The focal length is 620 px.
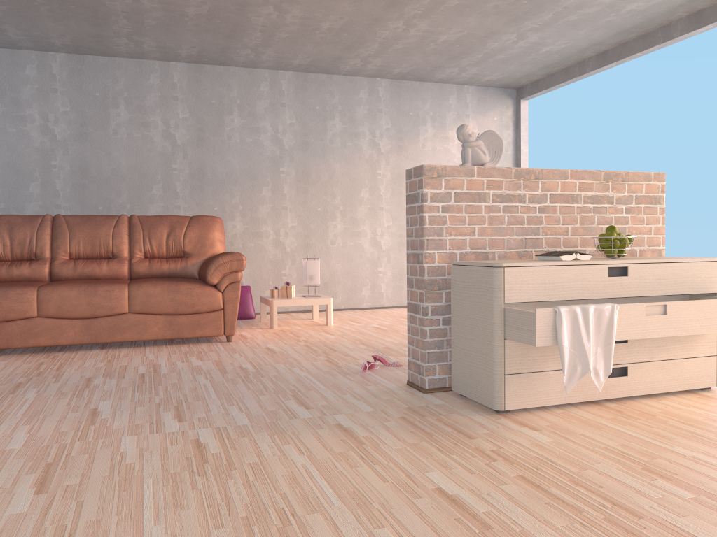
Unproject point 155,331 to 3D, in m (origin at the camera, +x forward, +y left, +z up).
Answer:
(4.30, 1.41, -0.44)

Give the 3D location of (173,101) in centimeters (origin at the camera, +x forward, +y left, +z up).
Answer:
(596, 177, 160)

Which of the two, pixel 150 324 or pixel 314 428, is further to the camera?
pixel 150 324

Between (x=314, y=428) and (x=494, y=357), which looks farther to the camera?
(x=494, y=357)

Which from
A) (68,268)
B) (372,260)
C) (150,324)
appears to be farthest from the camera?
(372,260)

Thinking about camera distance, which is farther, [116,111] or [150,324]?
[116,111]

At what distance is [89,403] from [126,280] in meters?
2.11

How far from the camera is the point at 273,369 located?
3.48 metres

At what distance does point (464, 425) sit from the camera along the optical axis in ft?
7.75

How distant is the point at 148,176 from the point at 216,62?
128cm

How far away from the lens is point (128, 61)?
19.1 feet

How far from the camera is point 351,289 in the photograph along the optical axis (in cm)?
660

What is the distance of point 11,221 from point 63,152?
46.6 inches

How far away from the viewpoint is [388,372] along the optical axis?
3361 mm

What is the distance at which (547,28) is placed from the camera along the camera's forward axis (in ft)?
16.9

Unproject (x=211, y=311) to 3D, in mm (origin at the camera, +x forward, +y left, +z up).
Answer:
(4426, 1051, -307)

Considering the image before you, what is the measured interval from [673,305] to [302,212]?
439 cm

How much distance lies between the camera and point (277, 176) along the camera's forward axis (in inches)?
248

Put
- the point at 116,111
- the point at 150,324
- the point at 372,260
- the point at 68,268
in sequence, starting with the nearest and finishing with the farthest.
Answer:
the point at 150,324 < the point at 68,268 < the point at 116,111 < the point at 372,260

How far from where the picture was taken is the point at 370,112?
661cm

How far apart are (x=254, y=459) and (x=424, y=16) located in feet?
12.9

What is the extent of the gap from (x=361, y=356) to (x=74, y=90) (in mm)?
3866

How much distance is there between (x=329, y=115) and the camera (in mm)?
6460
